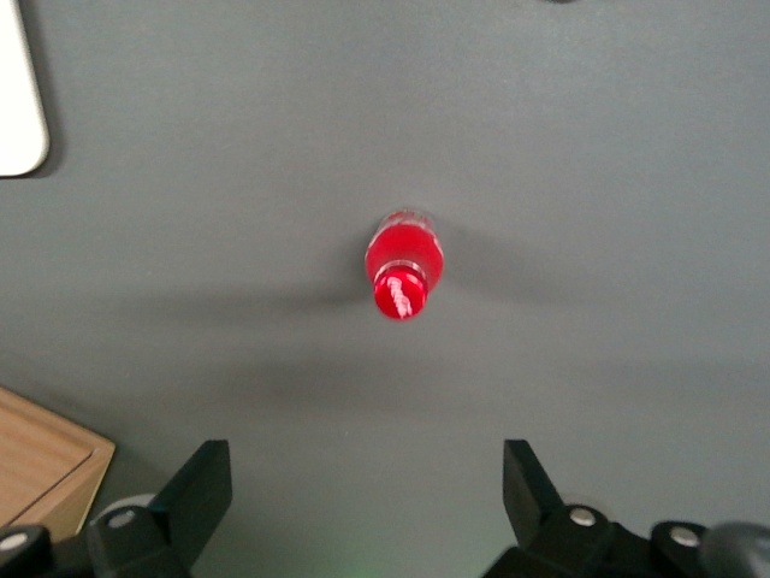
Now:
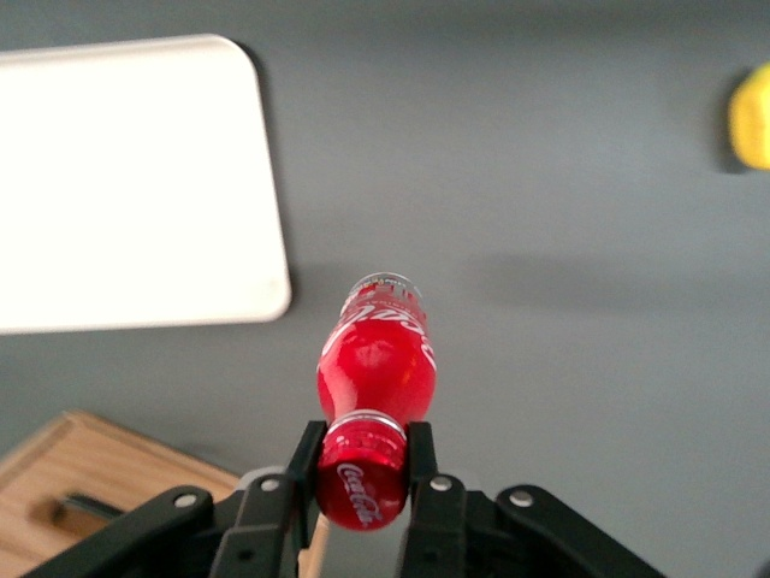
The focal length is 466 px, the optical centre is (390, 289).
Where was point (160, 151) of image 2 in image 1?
out of view
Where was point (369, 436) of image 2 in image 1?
moved
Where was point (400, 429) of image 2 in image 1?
moved
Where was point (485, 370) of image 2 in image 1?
[274, 247]
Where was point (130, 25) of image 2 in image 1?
out of view
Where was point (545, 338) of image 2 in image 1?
[341, 208]
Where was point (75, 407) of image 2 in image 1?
out of view
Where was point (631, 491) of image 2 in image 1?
[463, 419]
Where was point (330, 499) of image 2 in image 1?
moved
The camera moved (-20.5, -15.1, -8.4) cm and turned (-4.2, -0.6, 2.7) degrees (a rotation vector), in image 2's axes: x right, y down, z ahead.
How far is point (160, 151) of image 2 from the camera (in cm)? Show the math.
Same point in image 1: out of view, so can't triangulate
Estimated depth ~ 42.9 cm
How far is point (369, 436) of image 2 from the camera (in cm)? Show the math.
Same point in image 1: it moved, so can't triangulate
Estimated depth ~ 12.2 cm
